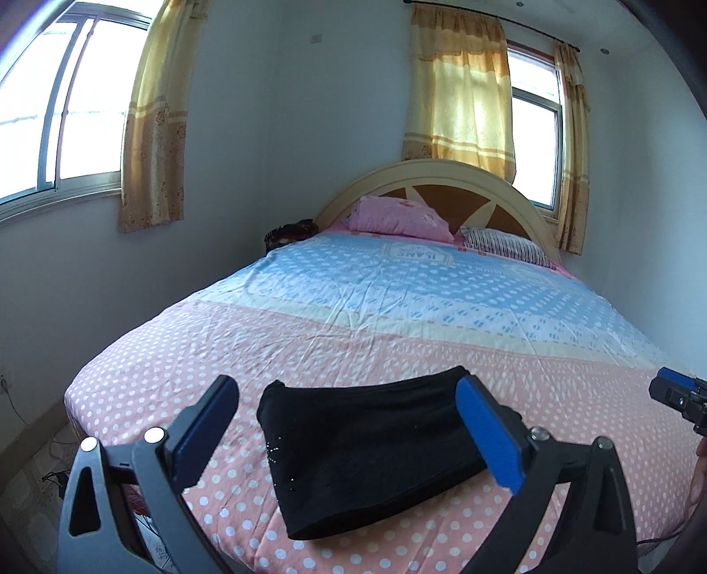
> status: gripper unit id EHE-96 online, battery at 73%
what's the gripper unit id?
it's EHE-96
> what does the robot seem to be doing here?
it looks like it's handling or folding a piece of black fabric laid out in front of the gripper.
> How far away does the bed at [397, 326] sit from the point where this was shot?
53.8 cm
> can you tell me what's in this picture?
it's a bedroom with a big bed covered in pink and blue polka-dot bedding, a black piece of cloth on top, gripper jaws in the foreground, and windows with yellowish curtains.
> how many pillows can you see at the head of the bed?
there are two pillows.
